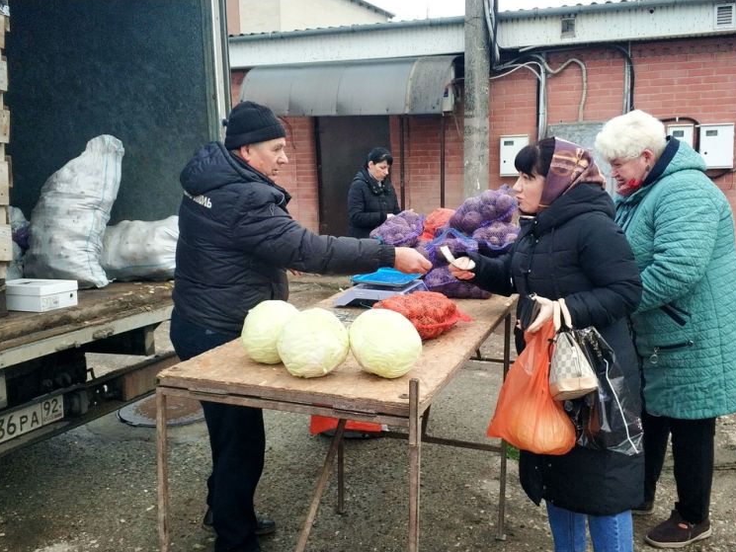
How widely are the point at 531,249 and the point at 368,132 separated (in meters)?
7.75

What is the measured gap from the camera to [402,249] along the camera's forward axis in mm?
2899

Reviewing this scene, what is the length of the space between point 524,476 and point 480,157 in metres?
6.98

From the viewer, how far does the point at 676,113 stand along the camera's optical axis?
8658 mm

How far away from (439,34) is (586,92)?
208 centimetres

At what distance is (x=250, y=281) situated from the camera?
2840 mm

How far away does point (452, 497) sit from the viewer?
3676 millimetres

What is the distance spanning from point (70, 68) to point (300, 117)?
566cm

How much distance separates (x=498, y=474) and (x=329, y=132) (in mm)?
7181

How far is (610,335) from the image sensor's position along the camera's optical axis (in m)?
2.39

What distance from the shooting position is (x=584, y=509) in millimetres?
2311

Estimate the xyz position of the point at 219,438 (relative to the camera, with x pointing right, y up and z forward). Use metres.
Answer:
(-0.62, -0.68, 2.93)

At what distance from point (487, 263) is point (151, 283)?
208 cm

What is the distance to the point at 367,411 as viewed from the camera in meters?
2.05

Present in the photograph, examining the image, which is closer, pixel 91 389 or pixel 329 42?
pixel 91 389

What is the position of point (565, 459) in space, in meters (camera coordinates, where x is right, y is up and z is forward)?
(0.66, -0.61, 2.33)

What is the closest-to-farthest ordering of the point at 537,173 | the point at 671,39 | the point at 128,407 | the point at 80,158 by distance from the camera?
the point at 537,173 → the point at 80,158 → the point at 128,407 → the point at 671,39

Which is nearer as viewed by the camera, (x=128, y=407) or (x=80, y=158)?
(x=80, y=158)

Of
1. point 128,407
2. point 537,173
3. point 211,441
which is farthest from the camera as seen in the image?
point 128,407

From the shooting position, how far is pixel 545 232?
2.46 m

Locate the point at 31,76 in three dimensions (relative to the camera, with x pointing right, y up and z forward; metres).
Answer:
(-2.21, 1.31, 4.60)

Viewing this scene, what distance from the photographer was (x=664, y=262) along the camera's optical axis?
2.69 meters
